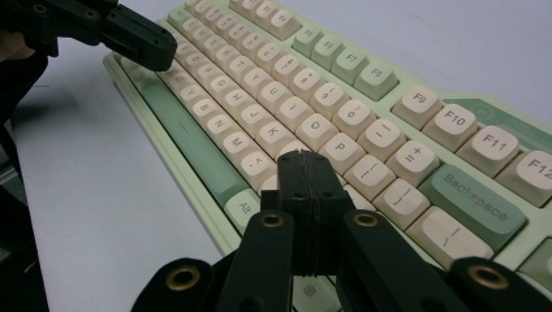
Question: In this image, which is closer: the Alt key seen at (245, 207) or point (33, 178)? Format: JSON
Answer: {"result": "Alt key seen at (245, 207)"}

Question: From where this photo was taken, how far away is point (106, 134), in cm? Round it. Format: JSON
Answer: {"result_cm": 22}

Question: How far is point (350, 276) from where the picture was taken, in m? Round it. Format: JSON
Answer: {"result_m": 0.06}

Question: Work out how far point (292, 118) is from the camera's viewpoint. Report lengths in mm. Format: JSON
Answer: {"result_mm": 157}

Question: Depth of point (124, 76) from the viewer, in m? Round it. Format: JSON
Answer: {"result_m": 0.22}

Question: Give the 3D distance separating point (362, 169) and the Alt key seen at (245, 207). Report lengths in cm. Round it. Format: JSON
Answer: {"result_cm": 6}

